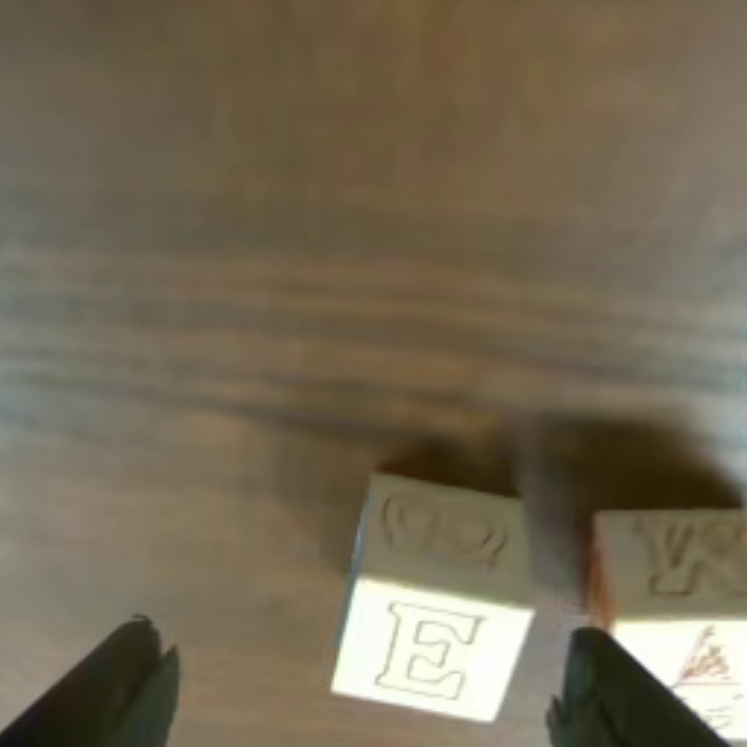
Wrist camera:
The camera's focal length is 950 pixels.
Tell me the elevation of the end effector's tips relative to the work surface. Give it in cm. I'd estimate 8.3 centimetres.
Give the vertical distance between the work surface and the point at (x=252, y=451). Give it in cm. Its height is 0.0 centimetres.
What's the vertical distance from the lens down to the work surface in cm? It's 15.1 centimetres up.
